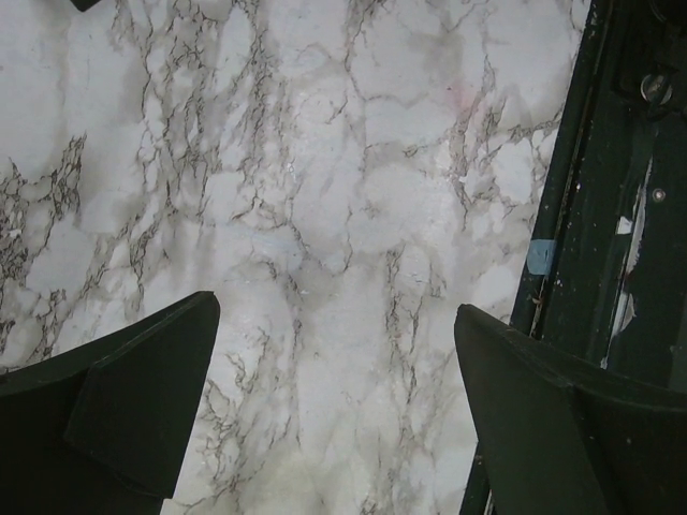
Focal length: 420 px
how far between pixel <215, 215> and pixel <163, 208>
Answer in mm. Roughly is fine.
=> 40
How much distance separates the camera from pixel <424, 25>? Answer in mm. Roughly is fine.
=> 366
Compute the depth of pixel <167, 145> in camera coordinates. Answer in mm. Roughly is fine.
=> 335
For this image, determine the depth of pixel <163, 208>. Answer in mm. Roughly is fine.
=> 331
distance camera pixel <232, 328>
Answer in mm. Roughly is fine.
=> 330
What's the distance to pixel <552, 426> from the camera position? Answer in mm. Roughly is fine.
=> 77
